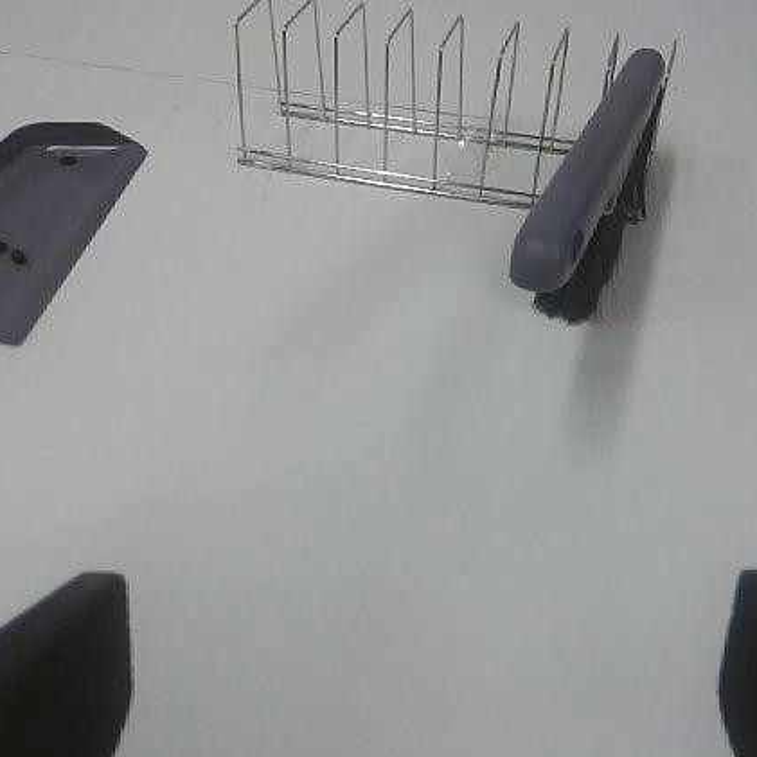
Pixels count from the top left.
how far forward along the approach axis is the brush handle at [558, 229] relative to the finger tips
Approximately 310 mm
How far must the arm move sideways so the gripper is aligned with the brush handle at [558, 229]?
Right by 66 mm
